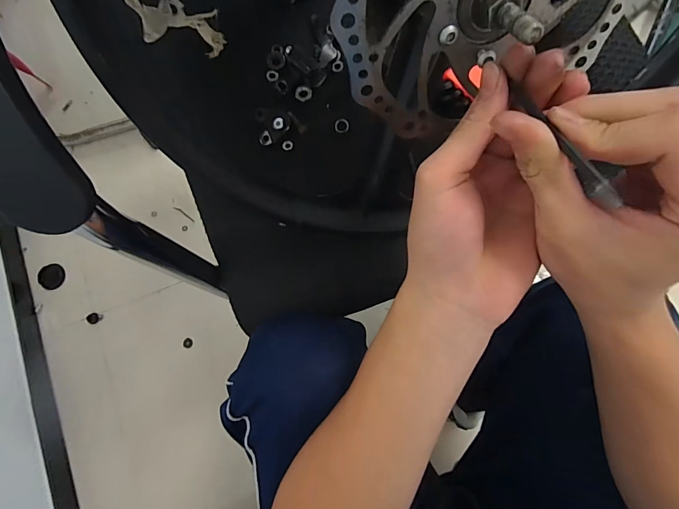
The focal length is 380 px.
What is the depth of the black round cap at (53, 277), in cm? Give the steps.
Endpoints: (36, 276), (66, 276)
Actual size ≈ 6.4 cm
Apparent size = 66 - 36 = 30 px
Depth = focal length · actual size / apparent size = 380 · 6.4 / 30 = 81.1 cm
